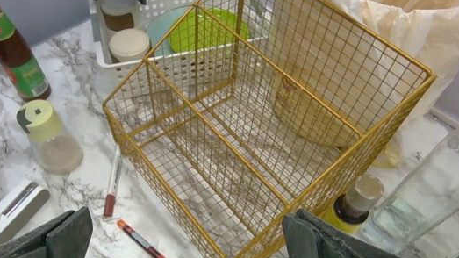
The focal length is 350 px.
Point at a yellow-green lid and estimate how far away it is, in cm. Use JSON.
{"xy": [39, 119], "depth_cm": 43.8}
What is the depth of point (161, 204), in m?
0.49
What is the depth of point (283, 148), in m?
0.54
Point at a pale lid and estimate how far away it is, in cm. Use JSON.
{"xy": [131, 42], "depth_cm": 54.3}
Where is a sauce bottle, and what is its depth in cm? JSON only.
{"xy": [11, 51], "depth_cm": 51.1}
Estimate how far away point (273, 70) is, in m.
0.49
